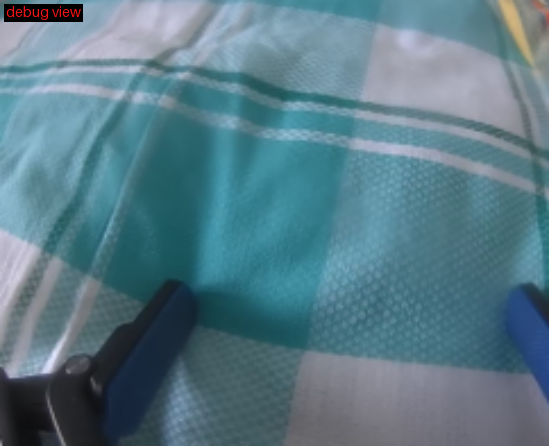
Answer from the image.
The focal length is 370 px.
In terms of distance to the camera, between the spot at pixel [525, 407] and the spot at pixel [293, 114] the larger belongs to the spot at pixel [293, 114].
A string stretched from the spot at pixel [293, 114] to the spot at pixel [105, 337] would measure 9.4 cm.
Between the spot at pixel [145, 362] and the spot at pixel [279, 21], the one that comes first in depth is the spot at pixel [145, 362].
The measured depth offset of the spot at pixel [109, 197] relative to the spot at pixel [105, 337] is 2.2 cm.
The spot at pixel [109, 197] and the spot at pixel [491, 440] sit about 12.5 cm from each other.
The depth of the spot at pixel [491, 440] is 6.5 cm.
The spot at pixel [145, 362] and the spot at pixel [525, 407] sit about 9.1 cm from each other.
